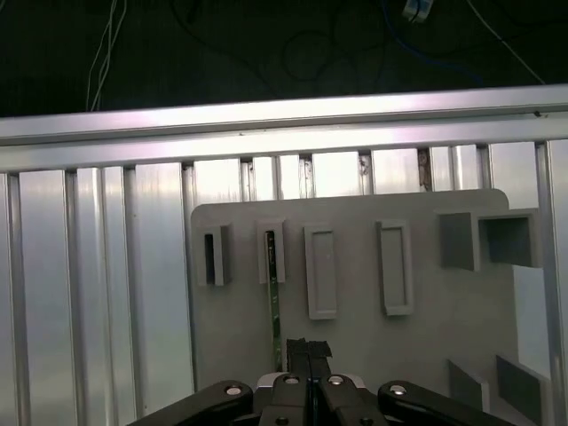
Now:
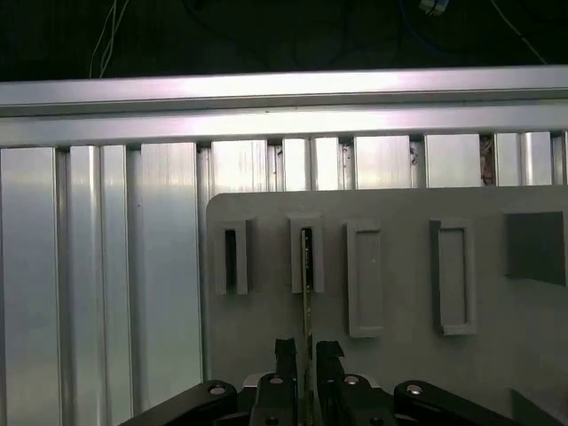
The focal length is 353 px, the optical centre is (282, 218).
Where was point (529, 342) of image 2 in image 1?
[461, 320]
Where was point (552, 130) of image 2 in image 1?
[478, 143]
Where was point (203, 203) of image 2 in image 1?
[188, 213]
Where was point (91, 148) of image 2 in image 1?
[94, 169]
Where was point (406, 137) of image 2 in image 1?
[356, 152]
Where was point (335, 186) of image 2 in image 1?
[298, 195]
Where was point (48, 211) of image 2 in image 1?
[60, 223]
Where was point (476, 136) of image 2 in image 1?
[414, 150]
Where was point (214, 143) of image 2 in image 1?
[196, 162]
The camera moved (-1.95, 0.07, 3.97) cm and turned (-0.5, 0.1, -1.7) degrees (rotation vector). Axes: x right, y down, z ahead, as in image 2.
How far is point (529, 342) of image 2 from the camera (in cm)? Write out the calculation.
Match in image 1: (461, 320)
Lens distortion: small
Without the rotation = (461, 320) rotated by (0.5, -0.1, 1.7) degrees = (457, 322)
Shift in x = 457 - 529 = -72 px
Pixels from centre = 457 - 282 = 175 px
Depth = (focal length × move right - pixels from centre × move ahead) / shift = (353 × (-1.95) - 175 × 3.97) / (-72) = (-688.35 - 694.75) / (-72) = -1383.1 / (-72) = 19.2 cm
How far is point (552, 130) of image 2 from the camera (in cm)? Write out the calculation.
Match in image 1: (478, 143)
Lens distortion: small
Without the rotation = (478, 143) rotated by (0.5, -0.1, 1.7) degrees = (480, 146)
Shift in x = 480 - 552 = -72 px
Pixels from centre = 480 - 282 = 198 px
Depth = (focal length × move right - pixels from centre × move ahead) / shift = (353 × (-1.95) - 198 × 3.97) / (-72) = (-688.35 - 786.06) / (-72) = -1474.41 / (-72) = 20.5 cm
